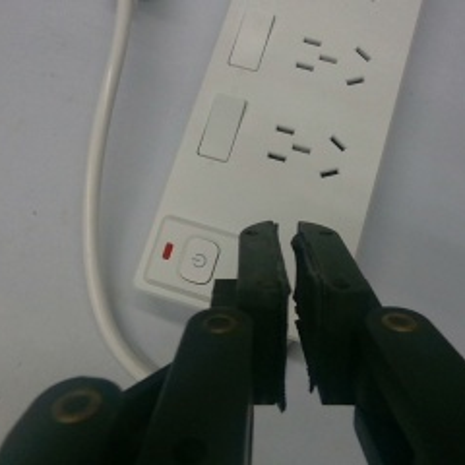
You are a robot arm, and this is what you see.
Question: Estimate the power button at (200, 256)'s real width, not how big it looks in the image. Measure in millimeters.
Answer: 13 mm

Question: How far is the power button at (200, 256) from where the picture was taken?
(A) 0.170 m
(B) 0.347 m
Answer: (A)

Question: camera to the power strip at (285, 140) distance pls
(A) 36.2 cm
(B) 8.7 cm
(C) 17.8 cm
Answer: (C)

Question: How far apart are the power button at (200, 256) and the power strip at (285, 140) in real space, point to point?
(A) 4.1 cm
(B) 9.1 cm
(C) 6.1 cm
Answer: (C)

